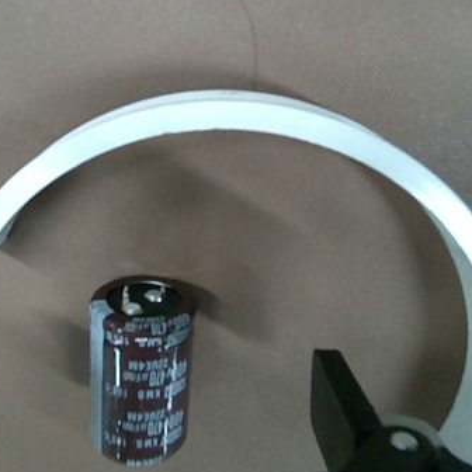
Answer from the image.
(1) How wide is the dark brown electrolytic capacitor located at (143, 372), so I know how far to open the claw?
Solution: 2.8 cm
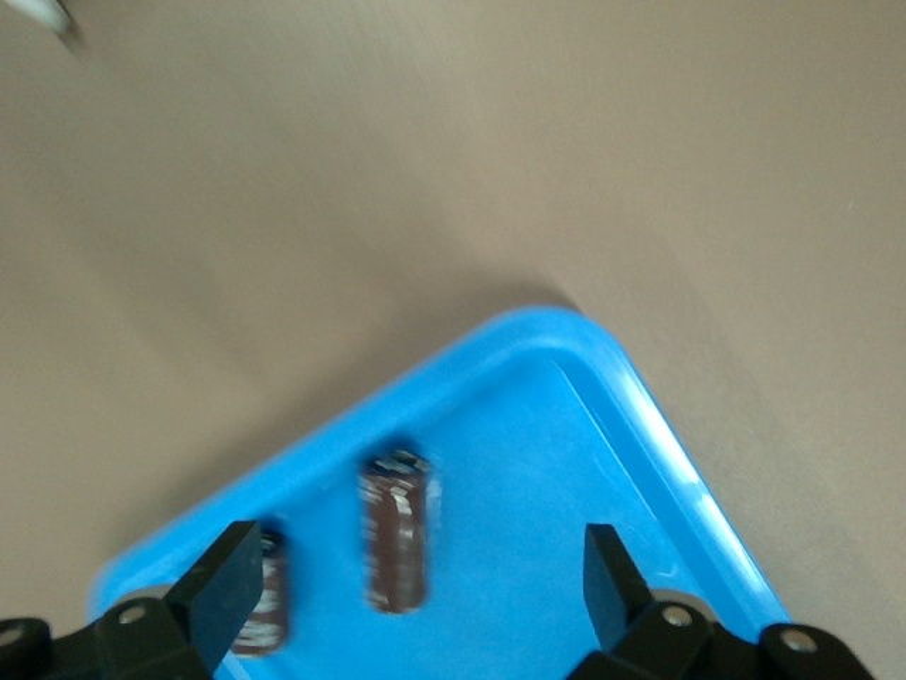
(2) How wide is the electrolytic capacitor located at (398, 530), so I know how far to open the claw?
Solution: 2.5 cm
